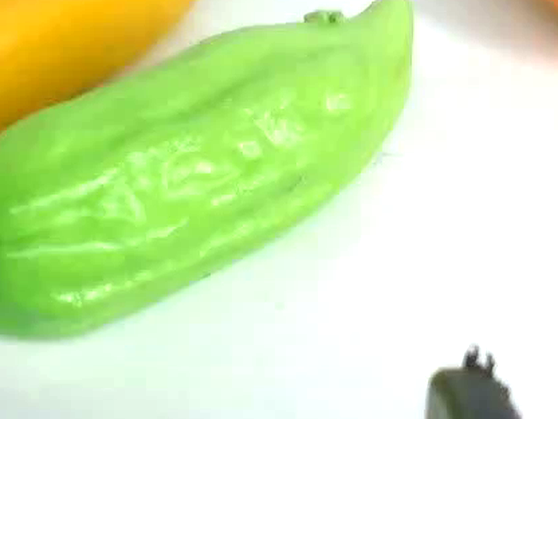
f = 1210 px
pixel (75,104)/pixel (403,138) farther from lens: pixel (403,138)
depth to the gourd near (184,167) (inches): 9.8
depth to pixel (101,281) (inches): 9.6
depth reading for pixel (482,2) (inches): 14.3
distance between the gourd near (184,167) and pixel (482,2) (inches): 5.8
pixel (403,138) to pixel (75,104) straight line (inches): 3.9
